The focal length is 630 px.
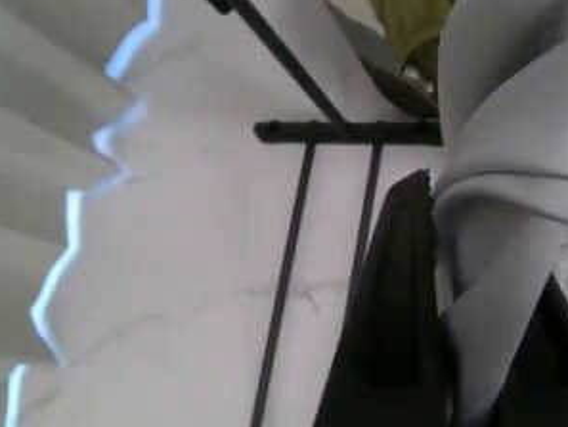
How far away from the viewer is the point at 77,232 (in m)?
1.46

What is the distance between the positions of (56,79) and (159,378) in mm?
646

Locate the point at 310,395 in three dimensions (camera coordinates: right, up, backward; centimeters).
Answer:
(4.9, -31.7, -109.0)

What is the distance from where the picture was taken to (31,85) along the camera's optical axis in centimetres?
132.0

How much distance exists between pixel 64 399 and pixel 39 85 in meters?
0.63

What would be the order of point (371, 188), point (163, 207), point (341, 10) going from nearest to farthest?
1. point (341, 10)
2. point (371, 188)
3. point (163, 207)

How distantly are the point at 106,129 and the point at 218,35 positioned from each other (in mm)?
334

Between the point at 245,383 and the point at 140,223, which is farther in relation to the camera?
the point at 140,223

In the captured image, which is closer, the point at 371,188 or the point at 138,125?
the point at 371,188

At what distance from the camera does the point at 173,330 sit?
4.164 ft

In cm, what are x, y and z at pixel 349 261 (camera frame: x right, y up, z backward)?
(12.1, -8.8, -113.3)

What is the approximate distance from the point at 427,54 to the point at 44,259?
998 millimetres

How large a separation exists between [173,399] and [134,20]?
0.88 metres

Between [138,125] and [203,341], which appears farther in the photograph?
[138,125]

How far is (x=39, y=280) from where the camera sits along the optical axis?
4.631ft

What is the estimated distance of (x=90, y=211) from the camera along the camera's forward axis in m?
1.47

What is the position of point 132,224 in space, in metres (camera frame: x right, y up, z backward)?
(-0.316, -0.025, -1.399)

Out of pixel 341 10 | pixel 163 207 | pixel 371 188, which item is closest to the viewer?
pixel 341 10

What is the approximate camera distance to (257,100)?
4.454 feet

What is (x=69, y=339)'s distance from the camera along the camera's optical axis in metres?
1.37

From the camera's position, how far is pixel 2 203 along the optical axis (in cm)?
131.0

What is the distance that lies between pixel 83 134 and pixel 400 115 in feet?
2.31

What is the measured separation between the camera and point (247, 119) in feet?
4.43
